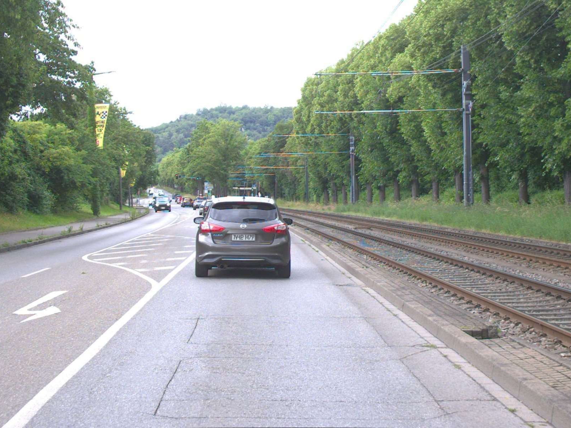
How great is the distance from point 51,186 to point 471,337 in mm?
62149

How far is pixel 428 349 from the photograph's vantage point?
12.4m

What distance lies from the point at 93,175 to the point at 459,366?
70203 mm

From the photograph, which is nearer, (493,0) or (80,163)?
(493,0)

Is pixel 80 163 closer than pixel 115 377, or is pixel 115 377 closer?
pixel 115 377

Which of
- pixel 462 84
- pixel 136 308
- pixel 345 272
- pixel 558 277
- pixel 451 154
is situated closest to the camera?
pixel 136 308

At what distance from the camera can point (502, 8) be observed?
56517mm

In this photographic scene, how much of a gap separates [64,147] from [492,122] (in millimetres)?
30679

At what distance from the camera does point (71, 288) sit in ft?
65.7

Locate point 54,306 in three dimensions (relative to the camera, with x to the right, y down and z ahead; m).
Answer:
(-3.18, 1.26, 16.80)

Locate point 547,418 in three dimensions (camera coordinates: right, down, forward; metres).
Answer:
(1.80, 1.40, 8.44)

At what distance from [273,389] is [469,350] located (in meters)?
2.77

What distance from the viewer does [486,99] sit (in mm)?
65853

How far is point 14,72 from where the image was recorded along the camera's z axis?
4018cm

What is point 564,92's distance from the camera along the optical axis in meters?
50.9

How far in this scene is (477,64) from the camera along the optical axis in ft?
206

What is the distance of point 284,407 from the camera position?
8869 mm

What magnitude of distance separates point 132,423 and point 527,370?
338 centimetres

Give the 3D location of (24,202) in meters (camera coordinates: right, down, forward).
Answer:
(-13.94, -0.63, 65.37)

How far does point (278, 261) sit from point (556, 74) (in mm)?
38767

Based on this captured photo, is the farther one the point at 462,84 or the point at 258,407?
the point at 462,84

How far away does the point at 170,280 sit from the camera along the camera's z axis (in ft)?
71.4

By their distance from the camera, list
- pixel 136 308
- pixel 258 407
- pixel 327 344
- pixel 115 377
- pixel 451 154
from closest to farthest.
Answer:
pixel 258 407 < pixel 115 377 < pixel 327 344 < pixel 136 308 < pixel 451 154
